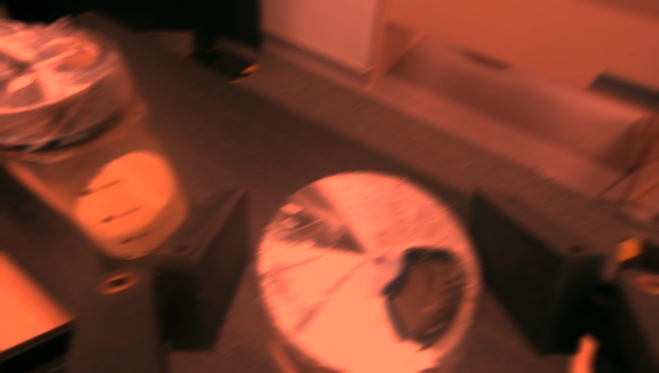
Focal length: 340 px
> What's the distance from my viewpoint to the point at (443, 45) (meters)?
Somewhere near 2.07 meters.
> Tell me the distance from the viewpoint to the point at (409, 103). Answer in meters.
That's 1.73 meters.
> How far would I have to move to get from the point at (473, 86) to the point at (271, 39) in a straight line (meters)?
About 1.16 meters apart.
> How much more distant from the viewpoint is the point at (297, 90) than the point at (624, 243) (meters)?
The point at (297, 90) is 0.52 meters farther back.
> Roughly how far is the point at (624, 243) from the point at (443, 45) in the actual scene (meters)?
The distance is about 1.41 meters.
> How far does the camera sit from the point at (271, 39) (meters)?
Its depth is about 1.94 meters.
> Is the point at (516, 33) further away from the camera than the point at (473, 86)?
No
